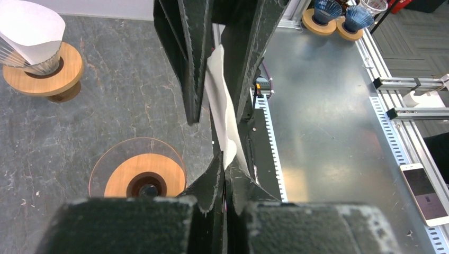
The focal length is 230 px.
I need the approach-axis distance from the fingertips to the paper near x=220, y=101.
13 mm
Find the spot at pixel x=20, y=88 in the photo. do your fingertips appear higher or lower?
lower
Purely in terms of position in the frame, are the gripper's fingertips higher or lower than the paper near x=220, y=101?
lower
